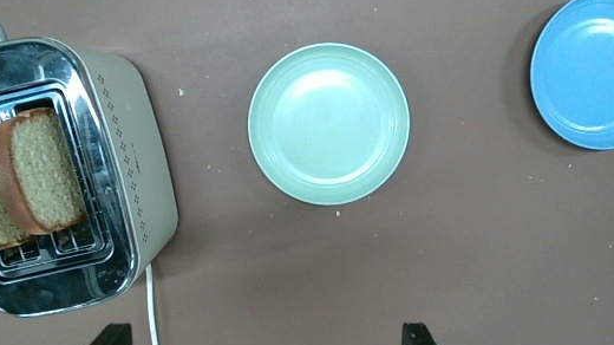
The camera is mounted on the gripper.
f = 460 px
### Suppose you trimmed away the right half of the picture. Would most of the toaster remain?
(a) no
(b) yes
b

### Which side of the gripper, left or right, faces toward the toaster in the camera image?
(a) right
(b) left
b

